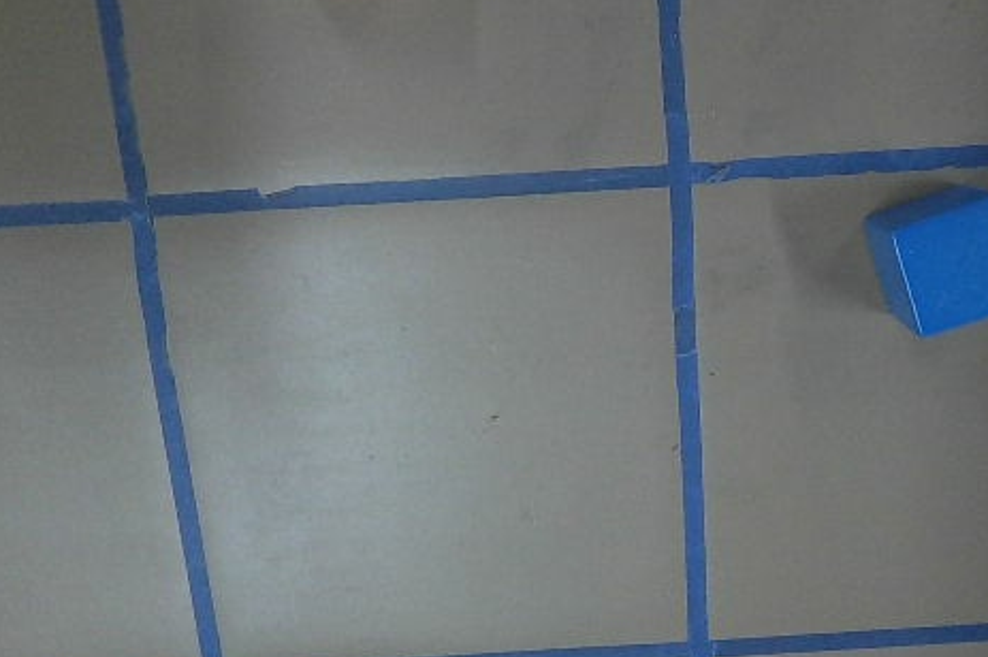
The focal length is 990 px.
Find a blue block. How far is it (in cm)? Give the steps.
Pixel: (946, 250)
Opposite edges: (929, 197), (969, 323)
Apparent size = √((969 - 929)² + (323 - 197)²) = 132 px
Physical size ≈ 5.8 cm
Distance from the camera = focal length × physical size / apparent size = 990 × 5.8 / 132 = 43.5 cm
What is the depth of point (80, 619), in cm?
49.5
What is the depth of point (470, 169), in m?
0.45
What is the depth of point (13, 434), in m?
0.47
